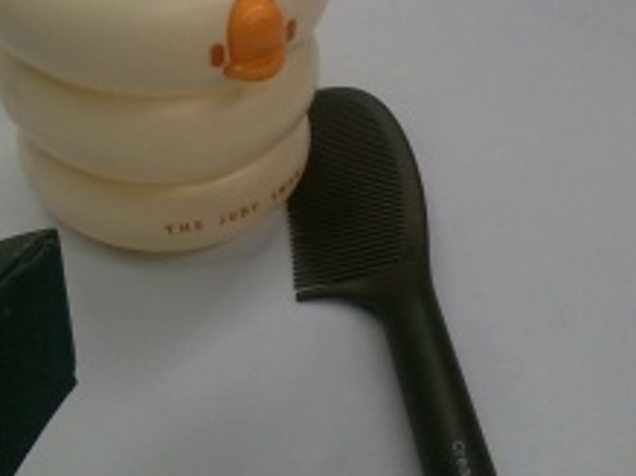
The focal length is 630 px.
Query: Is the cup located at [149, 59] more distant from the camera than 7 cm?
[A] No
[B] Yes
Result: B
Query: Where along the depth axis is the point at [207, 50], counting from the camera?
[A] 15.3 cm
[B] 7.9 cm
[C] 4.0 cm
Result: A
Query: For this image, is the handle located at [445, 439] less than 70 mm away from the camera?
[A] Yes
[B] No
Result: B
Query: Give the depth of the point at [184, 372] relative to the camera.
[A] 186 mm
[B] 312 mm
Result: A
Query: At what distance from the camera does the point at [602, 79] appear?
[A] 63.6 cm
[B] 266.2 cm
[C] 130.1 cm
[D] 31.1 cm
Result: D
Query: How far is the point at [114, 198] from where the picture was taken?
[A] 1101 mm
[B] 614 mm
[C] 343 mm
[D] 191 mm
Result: D
